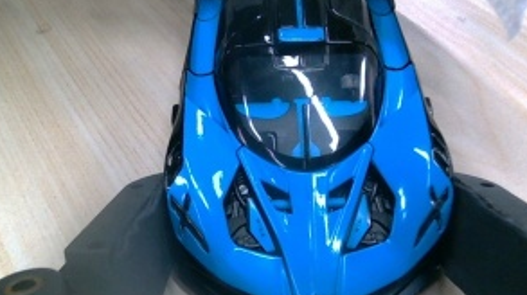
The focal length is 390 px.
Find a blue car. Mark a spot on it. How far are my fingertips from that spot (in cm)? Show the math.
Where the fingertips would meet: pixel (301, 205), depth ≈ 11.2 cm
Blue car: pixel (310, 189), depth ≈ 7.9 cm
Forward = object depth - fingertip depth = 7.9 - 11.2 = -3.3 cm
Right of the fingertips ≈ -0.1 cm
Down from the fingertips ≈ -0.6 cm
Distance = √(forward² + right² + down²) = √((-3.3)² + (-0.1)² + (-0.6)²) = 3.4 cm
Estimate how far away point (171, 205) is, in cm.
8.0
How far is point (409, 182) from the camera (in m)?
0.079
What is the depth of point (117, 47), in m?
0.145
